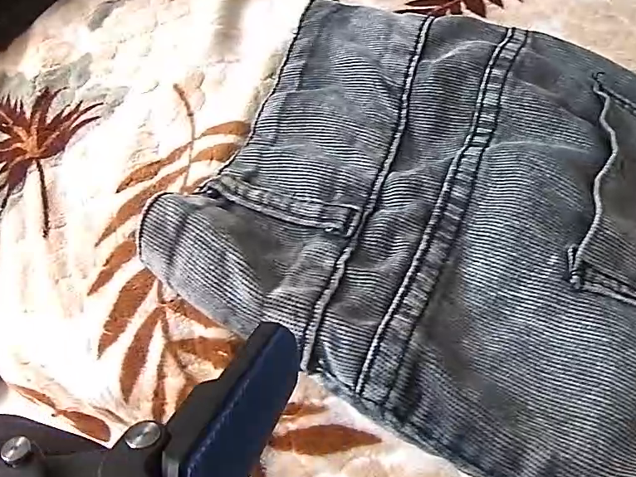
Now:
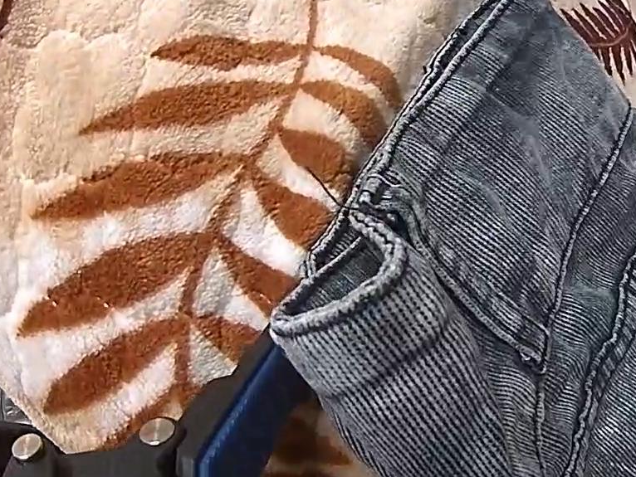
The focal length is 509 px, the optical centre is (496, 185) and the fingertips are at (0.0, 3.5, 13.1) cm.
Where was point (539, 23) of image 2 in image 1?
[323, 25]
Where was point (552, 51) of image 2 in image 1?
[334, 35]
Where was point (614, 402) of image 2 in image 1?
[475, 238]
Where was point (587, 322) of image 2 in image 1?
[424, 186]
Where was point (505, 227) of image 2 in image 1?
[311, 159]
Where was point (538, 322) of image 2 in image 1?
[345, 203]
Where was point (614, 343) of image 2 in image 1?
[449, 190]
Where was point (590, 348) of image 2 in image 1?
[425, 204]
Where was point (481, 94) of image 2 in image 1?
[286, 95]
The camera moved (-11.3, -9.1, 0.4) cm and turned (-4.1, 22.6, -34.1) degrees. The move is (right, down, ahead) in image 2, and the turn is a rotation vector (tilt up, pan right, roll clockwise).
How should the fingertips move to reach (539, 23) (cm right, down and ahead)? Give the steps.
Same point in image 1: (323, 25)
Lens distortion: significant, but it mostly cancels in the depth
Without the rotation = (323, 25) rotated by (4.1, -22.6, 34.1) degrees = (230, -205)
Disparity in x = 230 - 539 = -309 px
Pixels from centre = 230 - 496 = -266 px
Depth = (focal length * move right - pixels from centre * move ahead) / disparity = (509 * (-11.3) - (-266) * 0.4) / (-309) = (-5751.7 - (-106.4)) / (-309) = -5645.3 / (-309) = 18.3 cm
Right of the camera: about 1.6 cm
Down from the camera: about -6.0 cm
Offset = (right, down, depth) - fingertips = (1.6, -6.0, 18.3) - (0.0, 3.5, 13.1) = (1.6, -9.5, 5.2) cm
Would the fingertips close on that exact spot? no
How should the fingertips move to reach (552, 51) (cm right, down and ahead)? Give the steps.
Same point in image 1: (334, 35)
Lens distortion: significant, but it mostly cancels in the depth
Without the rotation = (334, 35) rotated by (4.1, -22.6, 34.1) degrees = (236, -184)
Disparity in x = 236 - 552 = -316 px
Pixels from centre = 236 - 496 = -260 px
Depth = (focal length * move right - pixels from centre * move ahead) / disparity = (509 * (-11.3) - (-260) * 0.4) / (-316) = (-5751.7 - (-104)) / (-316) = -5647.7 / (-316) = 17.9 cm
Right of the camera = (x - centre x) * depth / focal length = (552 - 496) * 17.9 / 509 = 2.0 cm
Down from the camera = (y - centre y) * depth / focal length = (51 - 185) * 17.9 / 509 = -4.7 cm
Offset = (right, down, depth) - fingertips = (2.0, -4.7, 17.9) - (0.0, 3.5, 13.1) = (2.0, -8.2, 4.8) cm
Would the fingertips close on that exact spot? no
